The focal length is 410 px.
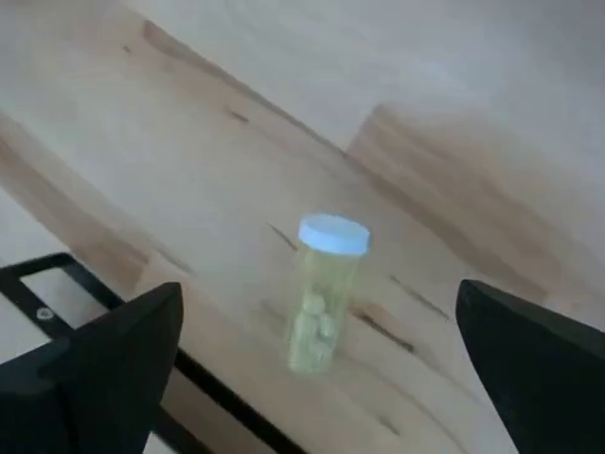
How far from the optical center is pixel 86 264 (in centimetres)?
22.4

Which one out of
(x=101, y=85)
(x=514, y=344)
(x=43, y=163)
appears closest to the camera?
(x=514, y=344)

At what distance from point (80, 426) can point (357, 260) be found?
126 millimetres

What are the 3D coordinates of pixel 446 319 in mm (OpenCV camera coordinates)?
(57, 37, 165)

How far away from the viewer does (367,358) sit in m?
0.18

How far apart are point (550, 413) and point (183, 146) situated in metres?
0.17

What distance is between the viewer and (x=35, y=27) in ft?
0.68

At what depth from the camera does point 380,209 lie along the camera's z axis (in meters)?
0.17

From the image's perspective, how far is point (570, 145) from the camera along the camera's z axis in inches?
5.59

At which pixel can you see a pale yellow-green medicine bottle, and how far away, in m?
(319, 303), 0.180 m

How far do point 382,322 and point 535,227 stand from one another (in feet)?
0.22

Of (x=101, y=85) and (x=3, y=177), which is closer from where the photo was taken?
(x=101, y=85)

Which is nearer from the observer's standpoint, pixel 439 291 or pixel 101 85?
pixel 439 291

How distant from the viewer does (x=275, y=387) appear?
0.647 ft

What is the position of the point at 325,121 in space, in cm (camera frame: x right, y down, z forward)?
(0.9, -4.3, 16.7)

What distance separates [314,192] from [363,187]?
21 millimetres

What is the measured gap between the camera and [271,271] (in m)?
0.19

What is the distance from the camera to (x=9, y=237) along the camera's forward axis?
0.24 metres
